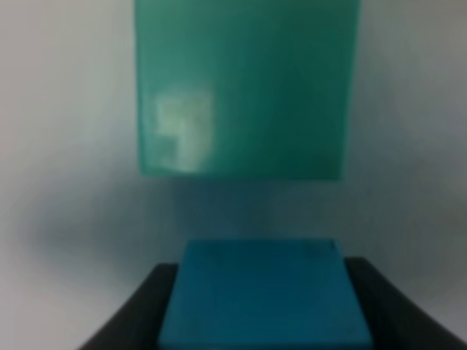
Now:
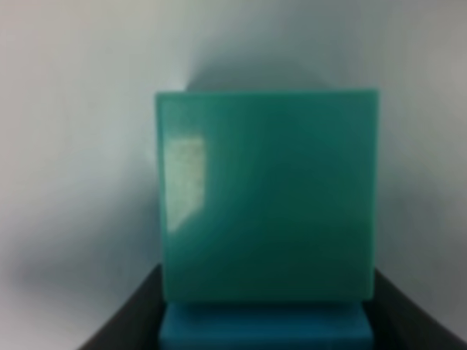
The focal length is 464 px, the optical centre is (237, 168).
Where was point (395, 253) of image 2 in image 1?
[376, 148]
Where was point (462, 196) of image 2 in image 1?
[446, 89]
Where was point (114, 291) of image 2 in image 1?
[98, 188]
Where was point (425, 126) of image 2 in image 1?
[411, 15]
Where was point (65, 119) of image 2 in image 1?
[44, 10]
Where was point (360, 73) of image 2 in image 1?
out of view
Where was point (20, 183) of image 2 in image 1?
[2, 78]
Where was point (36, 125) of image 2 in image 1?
[16, 17]
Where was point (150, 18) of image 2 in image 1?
out of view
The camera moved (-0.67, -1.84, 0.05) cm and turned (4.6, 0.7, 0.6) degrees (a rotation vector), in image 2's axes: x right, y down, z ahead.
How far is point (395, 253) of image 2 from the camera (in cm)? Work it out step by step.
In image 1: (376, 148)
Lens distortion: small
With the camera's turn undone = (376, 148) rotated by (-4.6, -0.7, -0.6) degrees = (370, 184)
Parallax in y = 184 - 253 = -69 px
Pixels from centre = 184 - 168 = 16 px
Depth = (focal length * move down - pixels from centre * move ahead) / parallax = (464 * (-1.84) - 16 * 0.05) / (-69) = (-853.76 - 0.8) / (-69) = -854.56 / (-69) = 12.4 cm
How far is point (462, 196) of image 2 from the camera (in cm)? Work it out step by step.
In image 1: (446, 89)
Lens distortion: small
With the camera's turn undone = (446, 89) rotated by (-4.6, -0.7, -0.6) degrees = (436, 125)
Parallax in y = 125 - 196 = -71 px
Pixels from centre = 125 - 168 = -43 px
Depth = (focal length * move down - pixels from centre * move ahead) / parallax = (464 * (-1.84) - (-43) * 0.05) / (-71) = (-853.76 - (-2.15)) / (-71) = -851.61 / (-71) = 12.0 cm
